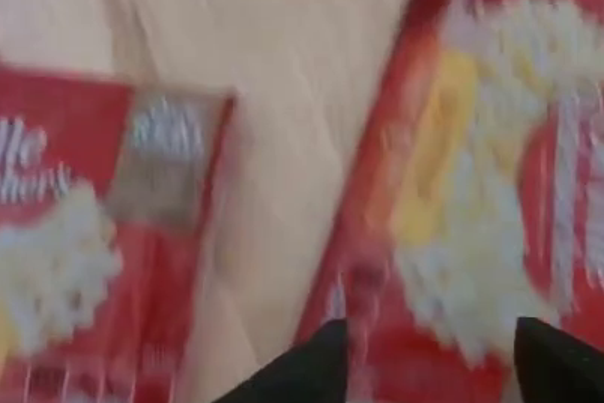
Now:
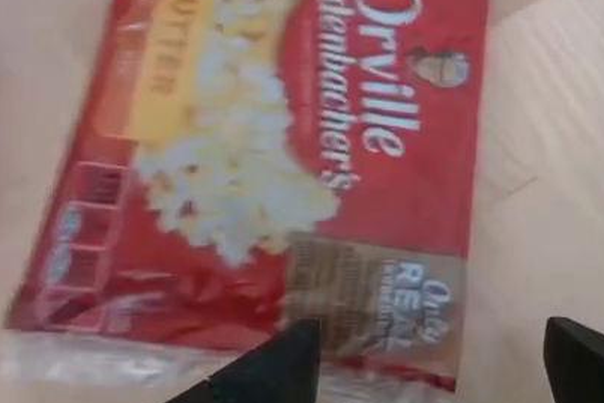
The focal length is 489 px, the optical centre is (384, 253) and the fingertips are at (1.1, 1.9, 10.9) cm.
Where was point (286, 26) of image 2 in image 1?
[527, 155]
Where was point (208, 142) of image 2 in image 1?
[456, 251]
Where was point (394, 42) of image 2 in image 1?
out of view
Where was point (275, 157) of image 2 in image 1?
[512, 273]
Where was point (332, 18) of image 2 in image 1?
[568, 153]
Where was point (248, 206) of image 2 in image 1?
[487, 317]
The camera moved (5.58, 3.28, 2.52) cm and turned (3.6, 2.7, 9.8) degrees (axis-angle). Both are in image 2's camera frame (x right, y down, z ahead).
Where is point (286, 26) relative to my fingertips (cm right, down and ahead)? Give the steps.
In image 1: (527, 155)
Lens distortion: small
With the camera's turn undone = (527, 155) rotated by (-3.6, -2.7, -9.8) degrees = (485, 167)
Shift in x = 485 - 286 = 199 px
Pixels from centre = 485 - 384 = 101 px
Depth = (focal length × move right - pixels from centre × move ahead) / shift = (489 × 5.58 - 101 × 2.52) / 199 = (2728.62 - 254.52) / 199 = 2474.1 / 199 = 12.4 cm
Right of the camera = (x - centre x) × depth / focal length = (286 - 384) × 12.4 / 489 = -2.5 cm
Down from the camera = (y - centre y) × depth / focal length = (26 - 253) × 12.4 / 489 = -5.8 cm
From the fingertips = (right, down, depth) - fingertips = (-2.5, -5.8, 12.4) - (1.1, 1.9, 10.9) = (-3.6, -7.7, 1.5) cm
Is that point where the fingertips would close? no
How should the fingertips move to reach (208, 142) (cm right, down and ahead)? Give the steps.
In image 1: (456, 251)
Lens distortion: small
With the camera's turn undone = (456, 251) rotated by (-3.6, -2.7, -9.8) degrees = (434, 271)
Shift in x = 434 - 208 = 226 px
Pixels from centre = 434 - 384 = 50 px
Depth = (focal length × move right - pixels from centre × move ahead) / shift = (489 × 5.58 - 50 × 2.52) / 226 = (2728.62 - 126) / 226 = 2602.62 / 226 = 11.5 cm
Right of the camera = (x - centre x) × depth / focal length = (208 - 384) × 11.5 / 489 = -4.1 cm
Down from the camera = (y - centre y) × depth / focal length = (142 - 253) × 11.5 / 489 = -2.6 cm
From the fingertips = (right, down, depth) - fingertips = (-4.1, -2.6, 11.5) - (1.1, 1.9, 10.9) = (-5.2, -4.5, 0.6) cm
Is that point where the fingertips would close? no
